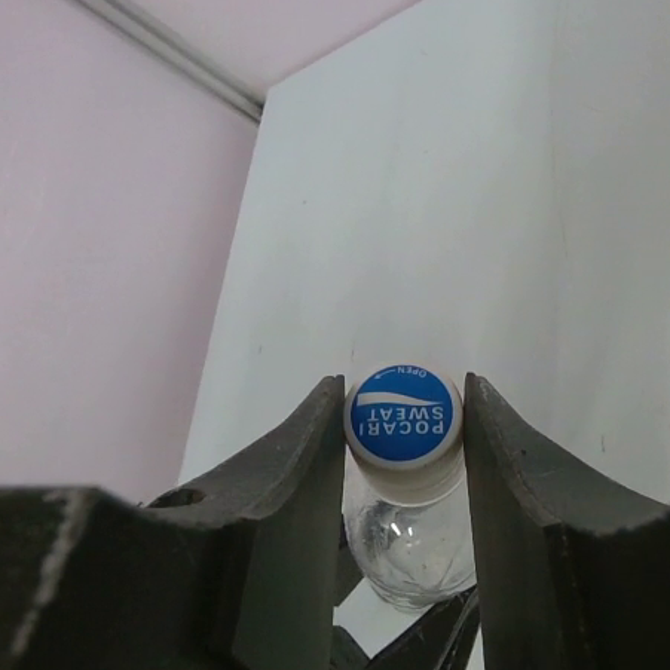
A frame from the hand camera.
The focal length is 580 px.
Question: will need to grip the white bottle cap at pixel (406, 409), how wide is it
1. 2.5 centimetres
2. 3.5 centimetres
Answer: 1. 2.5 centimetres

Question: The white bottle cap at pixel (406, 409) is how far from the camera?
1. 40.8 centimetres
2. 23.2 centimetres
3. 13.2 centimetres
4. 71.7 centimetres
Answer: 3. 13.2 centimetres

